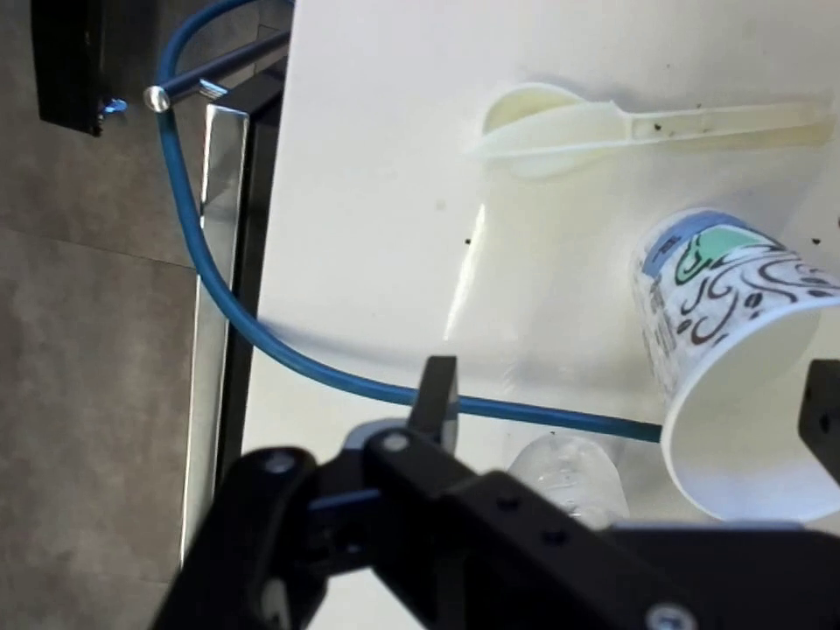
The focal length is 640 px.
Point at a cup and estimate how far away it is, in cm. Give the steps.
Pixel: (746, 313)
Endpoints: (692, 501), (823, 271)
Span in the image = √((823 - 692)² + (501 - 271)²) = 265 px
True span ≈ 8.6 cm
Distance from the camera = focal length · true span / span in the image = 640 · 8.6 / 265 = 20.8 cm
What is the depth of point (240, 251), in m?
0.337
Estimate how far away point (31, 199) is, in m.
1.119
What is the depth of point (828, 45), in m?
0.257
